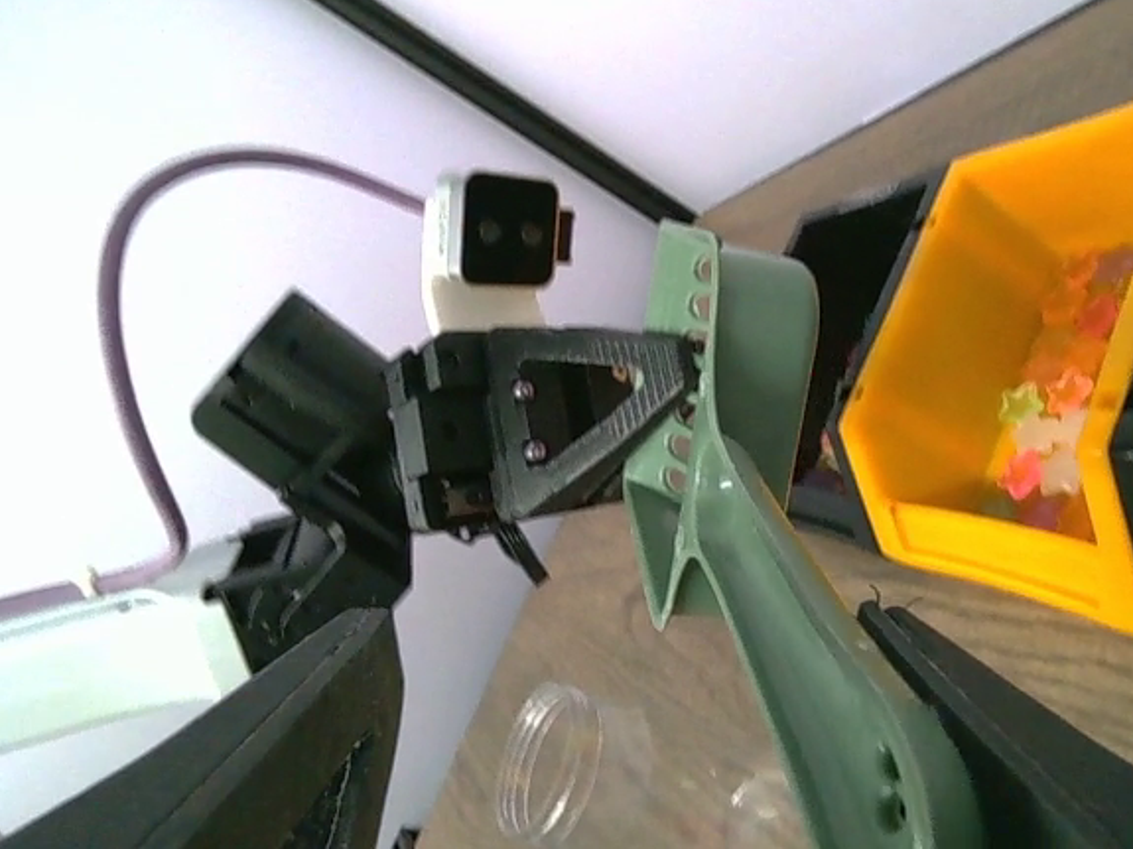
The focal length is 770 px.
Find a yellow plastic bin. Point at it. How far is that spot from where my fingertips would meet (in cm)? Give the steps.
Where the fingertips would meet: at (623, 653), depth ≈ 9.5 cm
Yellow plastic bin: at (1108, 180), depth ≈ 30.8 cm
Forward = object depth − fingertip depth = 30.8 − 9.5 = 21.3 cm
Right of the fingertips ≈ 20.0 cm
Down from the fingertips ≈ -11.4 cm
Total distance = √(forward² + right² + down²) = √(21.3² + 20.0² + (-11.4)²) = 31.4 cm
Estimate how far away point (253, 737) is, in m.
0.063
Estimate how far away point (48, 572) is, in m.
0.659
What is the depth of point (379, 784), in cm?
9.0
